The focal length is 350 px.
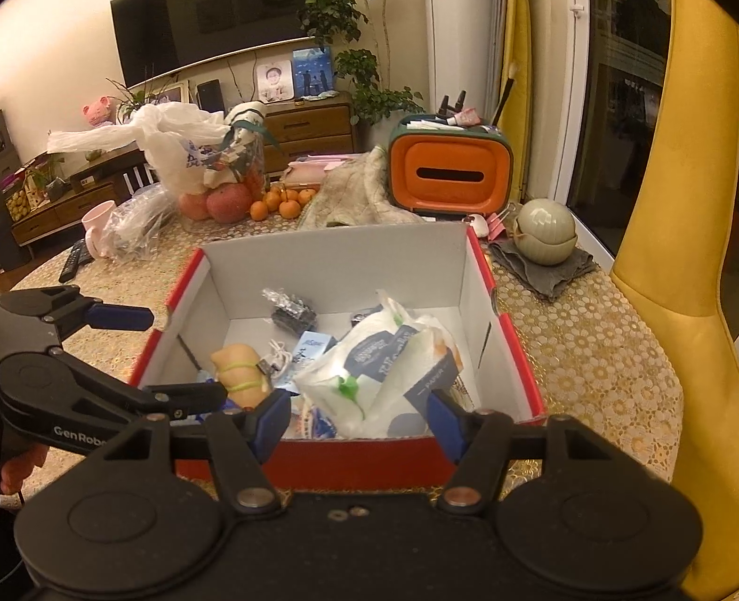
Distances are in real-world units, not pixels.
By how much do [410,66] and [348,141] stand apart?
1.759ft

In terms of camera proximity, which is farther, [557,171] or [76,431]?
[557,171]

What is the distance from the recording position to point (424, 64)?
1.468 m

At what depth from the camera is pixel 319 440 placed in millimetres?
172

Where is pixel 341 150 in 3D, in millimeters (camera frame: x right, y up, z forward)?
(-132, 714, 1552)

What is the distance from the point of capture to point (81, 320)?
0.554ft

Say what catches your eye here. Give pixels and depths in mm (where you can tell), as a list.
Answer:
- white tissue pack (368, 369): 206 mm
- red-edged white cardboard box (335, 271): 356 mm
- gold lace-patterned tablecloth (580, 351)

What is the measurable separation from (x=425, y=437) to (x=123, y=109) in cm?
232.8

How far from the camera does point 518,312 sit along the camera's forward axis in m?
0.380

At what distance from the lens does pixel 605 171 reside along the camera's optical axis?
1.438m

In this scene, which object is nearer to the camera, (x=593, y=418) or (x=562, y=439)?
(x=562, y=439)

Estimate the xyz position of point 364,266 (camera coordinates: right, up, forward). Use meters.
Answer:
(-0.005, 0.035, 0.353)

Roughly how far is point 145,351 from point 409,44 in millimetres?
1801

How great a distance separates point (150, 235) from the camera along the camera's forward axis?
0.535 meters

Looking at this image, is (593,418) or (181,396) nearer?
(181,396)

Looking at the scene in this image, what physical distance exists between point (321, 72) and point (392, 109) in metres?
0.500

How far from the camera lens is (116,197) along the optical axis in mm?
1553

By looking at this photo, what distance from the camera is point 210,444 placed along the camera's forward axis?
0.071m
